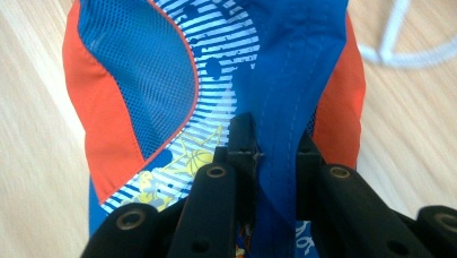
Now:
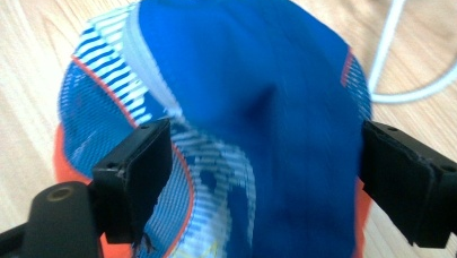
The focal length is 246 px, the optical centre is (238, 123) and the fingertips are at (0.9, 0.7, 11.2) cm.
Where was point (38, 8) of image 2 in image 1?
out of view
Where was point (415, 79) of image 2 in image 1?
[424, 40]
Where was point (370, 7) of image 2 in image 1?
out of view
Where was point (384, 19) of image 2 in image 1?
out of view
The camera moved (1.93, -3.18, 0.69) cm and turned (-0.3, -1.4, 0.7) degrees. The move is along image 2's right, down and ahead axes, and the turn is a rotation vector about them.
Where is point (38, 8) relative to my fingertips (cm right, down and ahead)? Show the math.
Same point in image 1: out of view, so can't triangulate
Depth by eye ~ 16.9 cm
Right of the camera ~ -13.9 cm
Down from the camera ~ -7.9 cm
Offset = (right, down, depth) - fingertips = (-13.9, -7.9, 16.9) - (0.9, 0.7, 11.2) = (-14.8, -8.6, 5.7) cm
Between the fingers? no
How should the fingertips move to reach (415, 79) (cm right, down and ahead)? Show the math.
Same point in image 1: (424, 40)
Lens distortion: small
Corrected for the turn = (424, 40) rotated by (0.3, 1.4, -0.7) degrees = (433, 35)
Disparity in y = 35 - 79 = -44 px
Pixels from centre = 35 - 123 = -88 px
Depth = (focal length * move down - pixels from centre * move ahead) / disparity = (246 * (-3.18) - (-88) * 0.69) / (-44) = (-782.28 - (-60.72)) / (-44) = -721.56 / (-44) = 16.4 cm
Right of the camera = (x - centre x) * depth / focal length = (415 - 238) * 16.4 / 246 = 11.8 cm
Down from the camera = (y - centre y) * depth / focal length = (79 - 123) * 16.4 / 246 = -2.9 cm
Offset = (right, down, depth) - fingertips = (11.8, -2.9, 16.4) - (0.9, 0.7, 11.2) = (10.9, -3.6, 5.2) cm
Between the fingers? no
